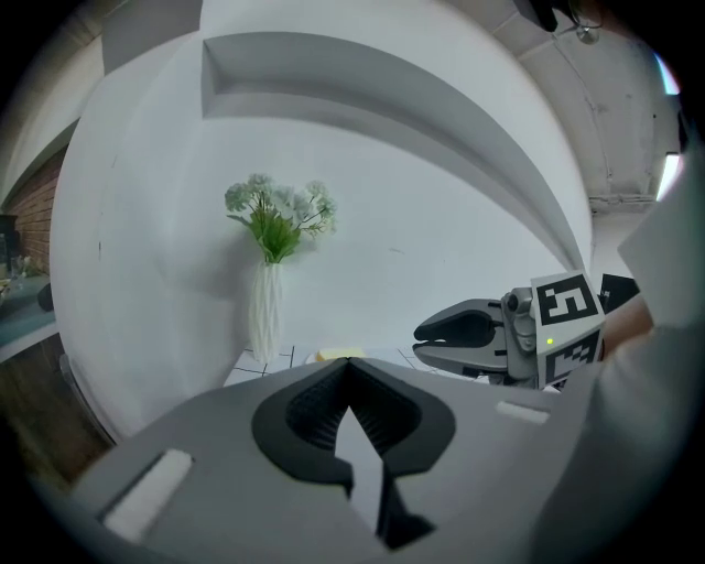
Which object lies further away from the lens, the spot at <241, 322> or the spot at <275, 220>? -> the spot at <241, 322>
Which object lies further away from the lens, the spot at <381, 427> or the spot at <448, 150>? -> the spot at <448, 150>
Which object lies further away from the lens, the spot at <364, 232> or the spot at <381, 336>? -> the spot at <381, 336>
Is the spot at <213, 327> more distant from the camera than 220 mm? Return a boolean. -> true
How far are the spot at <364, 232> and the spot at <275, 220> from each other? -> 216 mm
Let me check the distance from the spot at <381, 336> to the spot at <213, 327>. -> 449 mm
